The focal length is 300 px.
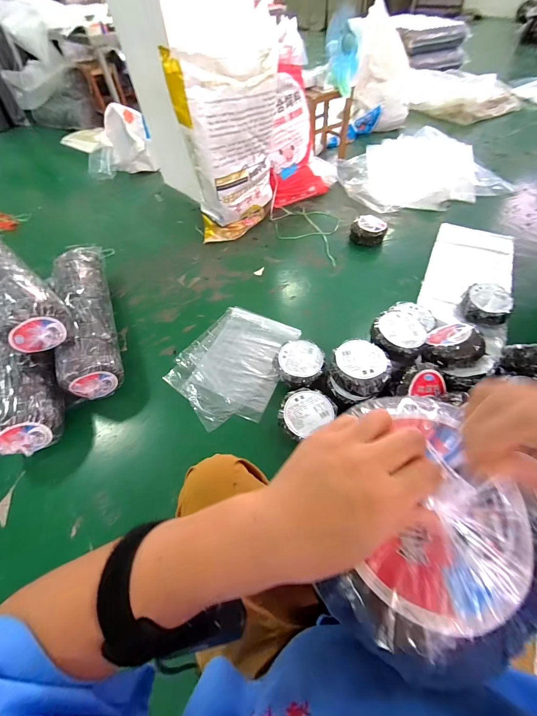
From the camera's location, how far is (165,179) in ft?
6.338

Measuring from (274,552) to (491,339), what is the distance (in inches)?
53.15

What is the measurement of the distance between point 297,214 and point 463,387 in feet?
4.080

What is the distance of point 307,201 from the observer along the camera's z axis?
181.5 centimetres

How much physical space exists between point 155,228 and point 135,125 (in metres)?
0.760

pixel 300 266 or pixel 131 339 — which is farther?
pixel 300 266

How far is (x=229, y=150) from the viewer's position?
1228 mm

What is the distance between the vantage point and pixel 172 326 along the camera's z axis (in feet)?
4.186

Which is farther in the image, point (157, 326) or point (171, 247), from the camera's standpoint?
point (171, 247)

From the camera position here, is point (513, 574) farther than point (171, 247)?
No

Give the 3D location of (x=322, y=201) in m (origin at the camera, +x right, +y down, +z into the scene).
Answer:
(0.333, -0.965, 1.788)

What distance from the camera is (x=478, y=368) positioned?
94.2 cm

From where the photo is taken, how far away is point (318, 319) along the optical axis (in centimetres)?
134.5

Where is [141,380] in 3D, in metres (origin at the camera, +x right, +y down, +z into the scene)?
(-0.469, 0.079, 1.124)

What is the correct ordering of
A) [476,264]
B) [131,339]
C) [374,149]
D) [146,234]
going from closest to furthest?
1. [131,339]
2. [476,264]
3. [146,234]
4. [374,149]

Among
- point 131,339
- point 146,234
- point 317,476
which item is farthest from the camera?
point 146,234

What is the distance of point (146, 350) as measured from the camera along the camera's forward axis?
1195mm

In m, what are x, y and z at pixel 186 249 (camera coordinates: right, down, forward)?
(-0.433, -0.580, 1.570)

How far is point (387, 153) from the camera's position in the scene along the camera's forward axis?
1.984m

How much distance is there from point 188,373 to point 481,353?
996 mm

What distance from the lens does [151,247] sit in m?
1.618

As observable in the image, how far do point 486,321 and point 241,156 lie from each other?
1.241 m

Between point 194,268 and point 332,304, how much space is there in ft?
2.289
